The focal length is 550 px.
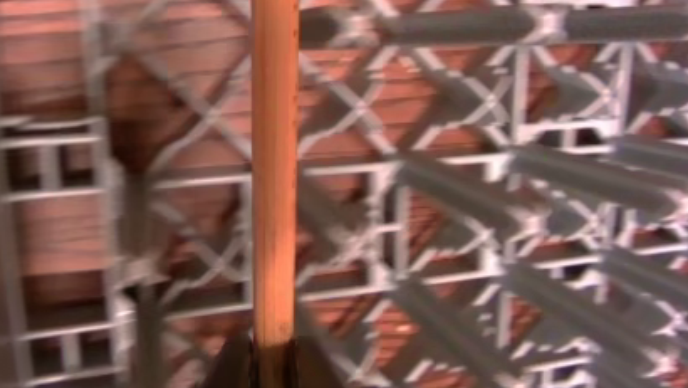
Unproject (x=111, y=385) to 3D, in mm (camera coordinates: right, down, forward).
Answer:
(-89, 73, 201)

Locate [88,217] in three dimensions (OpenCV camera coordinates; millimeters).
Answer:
(-97, 9, 196)

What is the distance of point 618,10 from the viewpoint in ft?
0.59

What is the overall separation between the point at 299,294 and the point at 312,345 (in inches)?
5.36

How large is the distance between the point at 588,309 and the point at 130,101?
0.18m

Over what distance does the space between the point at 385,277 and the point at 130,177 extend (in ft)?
0.37

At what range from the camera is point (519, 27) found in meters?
0.14

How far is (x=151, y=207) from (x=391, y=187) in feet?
0.31

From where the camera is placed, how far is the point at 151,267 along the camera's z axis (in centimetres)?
19.8

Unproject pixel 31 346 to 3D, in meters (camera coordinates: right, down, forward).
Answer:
(-0.116, 0.057, 0.191)

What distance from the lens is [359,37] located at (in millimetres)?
126

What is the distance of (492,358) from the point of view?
179mm

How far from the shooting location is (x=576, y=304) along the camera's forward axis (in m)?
0.22

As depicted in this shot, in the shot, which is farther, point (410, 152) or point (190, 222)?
point (410, 152)

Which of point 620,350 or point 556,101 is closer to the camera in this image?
point 620,350

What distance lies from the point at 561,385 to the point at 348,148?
16.3 centimetres

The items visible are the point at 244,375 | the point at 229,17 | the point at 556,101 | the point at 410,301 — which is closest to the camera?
the point at 244,375

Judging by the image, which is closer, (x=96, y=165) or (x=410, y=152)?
(x=96, y=165)

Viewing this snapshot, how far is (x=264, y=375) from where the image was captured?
3.47 inches

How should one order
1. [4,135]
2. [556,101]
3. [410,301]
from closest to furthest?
[4,135] → [410,301] → [556,101]

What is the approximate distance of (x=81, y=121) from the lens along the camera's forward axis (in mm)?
177

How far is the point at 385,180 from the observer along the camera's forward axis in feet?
0.73

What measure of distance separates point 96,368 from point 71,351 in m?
0.01
